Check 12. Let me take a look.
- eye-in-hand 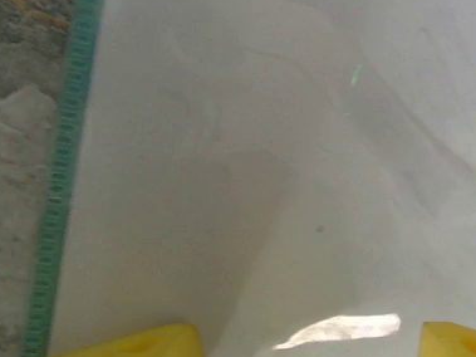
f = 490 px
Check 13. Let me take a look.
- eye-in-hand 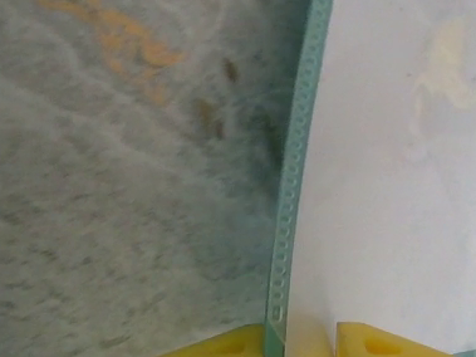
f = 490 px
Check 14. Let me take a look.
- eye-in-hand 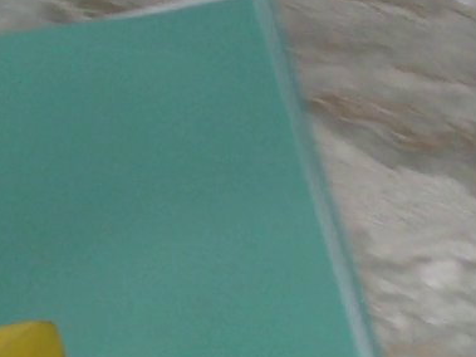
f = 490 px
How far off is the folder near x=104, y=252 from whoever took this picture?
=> About 11.6 inches.
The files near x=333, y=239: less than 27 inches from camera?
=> Yes.
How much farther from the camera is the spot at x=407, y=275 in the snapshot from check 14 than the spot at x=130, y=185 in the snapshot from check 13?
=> 7.5 inches.
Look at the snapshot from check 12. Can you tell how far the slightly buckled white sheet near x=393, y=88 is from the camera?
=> About 3.7 inches.
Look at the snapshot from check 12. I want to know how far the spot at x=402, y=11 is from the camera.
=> About 3.5 inches.
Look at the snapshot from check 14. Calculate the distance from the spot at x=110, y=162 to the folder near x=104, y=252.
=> About 2.1 inches.
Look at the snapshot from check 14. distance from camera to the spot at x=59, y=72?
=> About 13.0 inches.
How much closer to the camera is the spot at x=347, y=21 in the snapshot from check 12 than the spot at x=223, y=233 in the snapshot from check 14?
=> 8.0 inches.
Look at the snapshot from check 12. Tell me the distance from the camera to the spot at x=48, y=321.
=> About 3.4 inches.
